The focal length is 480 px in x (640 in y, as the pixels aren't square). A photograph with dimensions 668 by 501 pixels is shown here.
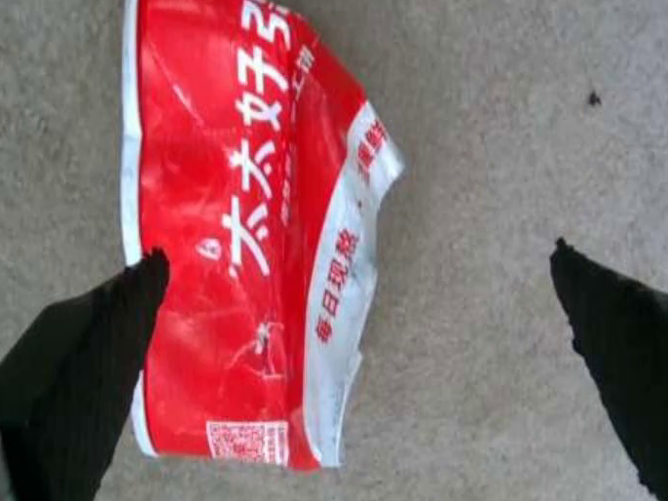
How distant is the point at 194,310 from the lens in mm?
197

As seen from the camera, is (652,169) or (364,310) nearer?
(364,310)

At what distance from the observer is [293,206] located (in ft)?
0.560

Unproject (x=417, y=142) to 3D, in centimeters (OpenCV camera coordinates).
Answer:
(3.7, -3.6, 21.4)

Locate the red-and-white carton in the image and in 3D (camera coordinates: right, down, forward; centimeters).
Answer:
[245, 211], at (-3.5, -1.2, 18.6)

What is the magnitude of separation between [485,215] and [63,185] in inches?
7.41

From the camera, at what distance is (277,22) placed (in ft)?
0.521

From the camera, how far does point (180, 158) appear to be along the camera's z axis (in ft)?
0.582

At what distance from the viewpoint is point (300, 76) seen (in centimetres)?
15.8

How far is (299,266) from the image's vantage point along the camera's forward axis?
17.2 centimetres

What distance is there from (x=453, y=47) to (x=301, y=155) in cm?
8.3

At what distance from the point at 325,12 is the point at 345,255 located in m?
0.079

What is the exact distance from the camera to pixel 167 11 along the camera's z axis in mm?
160

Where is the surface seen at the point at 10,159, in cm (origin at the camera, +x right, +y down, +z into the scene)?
(-12.5, -2.6, 18.1)

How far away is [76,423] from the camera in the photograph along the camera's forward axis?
0.082m

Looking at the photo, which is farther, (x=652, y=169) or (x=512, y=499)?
(x=512, y=499)

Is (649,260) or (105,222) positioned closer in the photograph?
(105,222)

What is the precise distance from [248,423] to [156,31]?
0.126 metres
